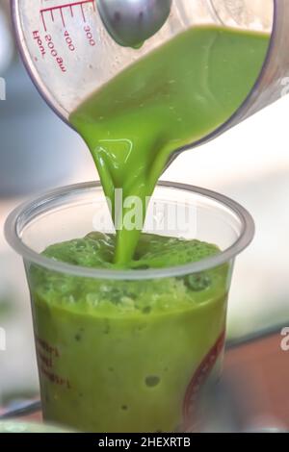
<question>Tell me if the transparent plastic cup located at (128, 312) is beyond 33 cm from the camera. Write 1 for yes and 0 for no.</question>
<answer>1</answer>
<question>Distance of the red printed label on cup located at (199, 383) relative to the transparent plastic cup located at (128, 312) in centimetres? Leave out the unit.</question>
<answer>4.5</answer>
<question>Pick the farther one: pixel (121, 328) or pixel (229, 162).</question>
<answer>pixel (229, 162)</answer>
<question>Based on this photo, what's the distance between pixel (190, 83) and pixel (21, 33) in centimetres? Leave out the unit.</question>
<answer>7.0</answer>
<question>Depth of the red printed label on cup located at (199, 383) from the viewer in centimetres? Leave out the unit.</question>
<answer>43.0</answer>
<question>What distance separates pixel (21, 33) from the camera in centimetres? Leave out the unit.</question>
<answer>44.2</answer>
